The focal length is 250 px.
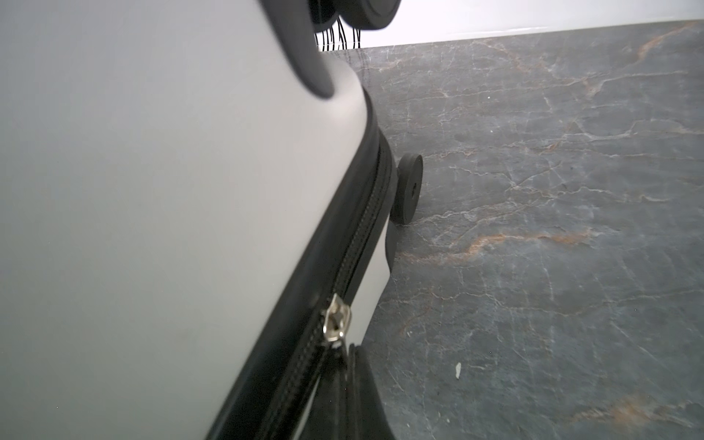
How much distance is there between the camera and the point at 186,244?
0.152 ft

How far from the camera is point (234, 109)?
4.7 centimetres

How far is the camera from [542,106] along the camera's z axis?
0.822 ft

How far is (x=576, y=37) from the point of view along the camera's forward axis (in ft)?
0.930

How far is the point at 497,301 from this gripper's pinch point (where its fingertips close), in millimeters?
138

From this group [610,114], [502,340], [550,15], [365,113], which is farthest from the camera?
[550,15]

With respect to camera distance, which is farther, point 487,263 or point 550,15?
point 550,15

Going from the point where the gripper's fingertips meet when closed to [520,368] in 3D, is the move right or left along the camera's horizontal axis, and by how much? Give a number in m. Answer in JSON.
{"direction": "right", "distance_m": 0.111}

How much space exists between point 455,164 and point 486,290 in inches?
4.71

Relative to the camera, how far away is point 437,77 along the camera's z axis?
1.055 feet

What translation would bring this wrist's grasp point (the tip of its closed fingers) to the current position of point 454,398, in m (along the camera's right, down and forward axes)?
(0.070, 0.057, 0.064)

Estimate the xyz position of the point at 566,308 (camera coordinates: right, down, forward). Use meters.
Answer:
(0.149, 0.056, 0.165)

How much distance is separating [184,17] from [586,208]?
10.39 inches

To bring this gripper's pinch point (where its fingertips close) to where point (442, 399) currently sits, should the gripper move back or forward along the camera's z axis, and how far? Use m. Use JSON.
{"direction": "forward", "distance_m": 0.065}

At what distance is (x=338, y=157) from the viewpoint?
0.076 metres

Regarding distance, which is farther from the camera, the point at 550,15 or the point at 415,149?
the point at 550,15

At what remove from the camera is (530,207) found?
0.673 feet

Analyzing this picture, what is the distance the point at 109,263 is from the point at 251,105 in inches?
1.40

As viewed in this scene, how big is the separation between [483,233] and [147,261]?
221 mm

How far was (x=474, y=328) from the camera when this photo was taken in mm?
174

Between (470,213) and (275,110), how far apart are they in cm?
20.7

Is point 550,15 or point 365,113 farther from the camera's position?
point 550,15

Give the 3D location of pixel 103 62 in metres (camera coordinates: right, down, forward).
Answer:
(-0.037, -0.022, 0.038)

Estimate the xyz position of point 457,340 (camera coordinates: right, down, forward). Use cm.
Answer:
(7.9, 8.0, 17.4)

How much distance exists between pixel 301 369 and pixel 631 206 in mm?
257

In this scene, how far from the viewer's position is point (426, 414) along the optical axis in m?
0.159

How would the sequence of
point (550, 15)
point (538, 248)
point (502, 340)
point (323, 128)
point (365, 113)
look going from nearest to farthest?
point (323, 128) < point (365, 113) < point (502, 340) < point (538, 248) < point (550, 15)
